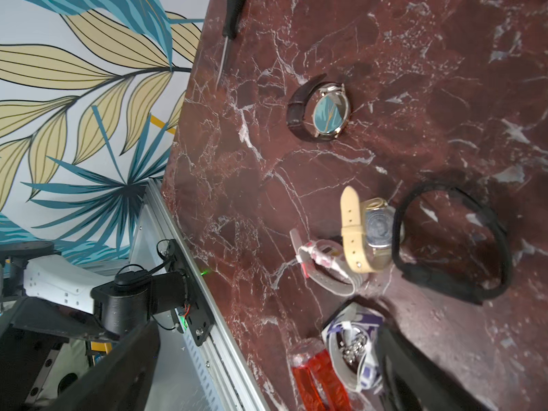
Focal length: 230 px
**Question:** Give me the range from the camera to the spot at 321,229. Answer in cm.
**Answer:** 25.2

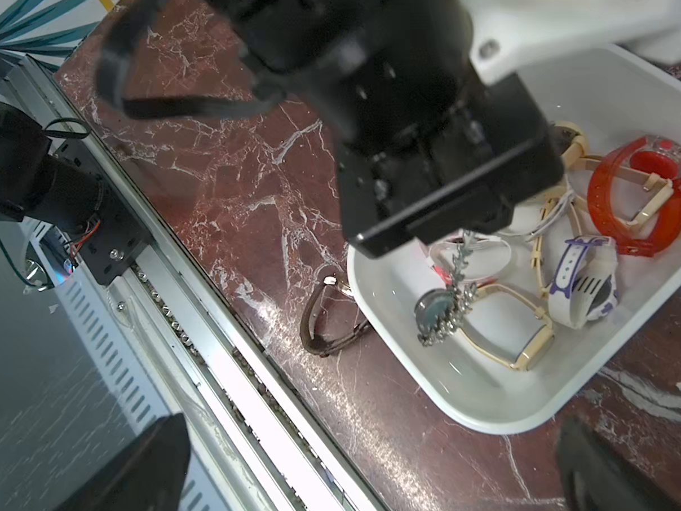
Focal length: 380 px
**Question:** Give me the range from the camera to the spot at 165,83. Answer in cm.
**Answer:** 47.1

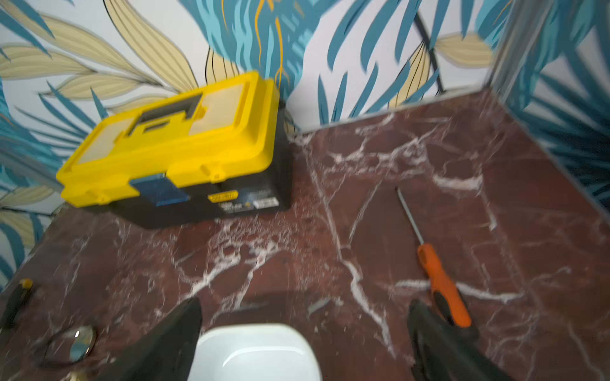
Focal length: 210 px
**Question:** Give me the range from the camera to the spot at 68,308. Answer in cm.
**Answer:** 41.4

